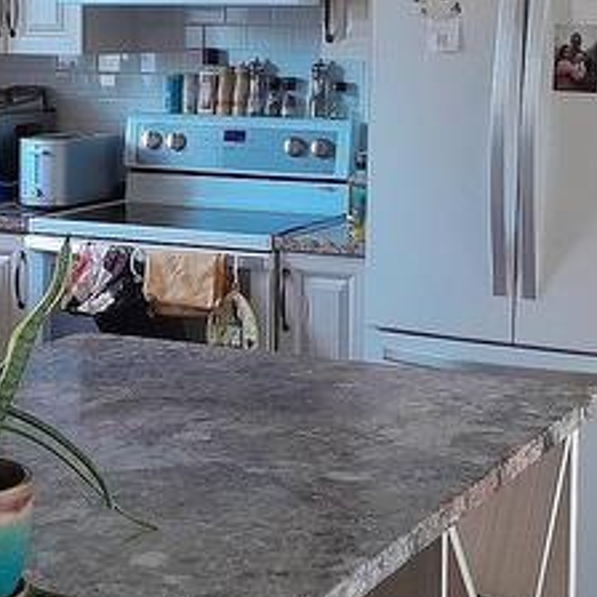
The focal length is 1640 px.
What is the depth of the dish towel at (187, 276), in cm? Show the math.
Edges: (143, 280), (229, 280)
True size ≈ 23.7 cm
Apparent size = 229 − 143 = 86 px
Distance = focal length × true size ÷ apparent size = 1640 × 23.7 ÷ 86 = 452.0 cm
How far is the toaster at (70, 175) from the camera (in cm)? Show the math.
Edges: (18, 170), (122, 170)
True size ≈ 32.2 cm
Apparent size = 122 − 18 = 104 px
Distance = focal length × true size ÷ apparent size = 1640 × 32.2 ÷ 104 = 507.8 cm
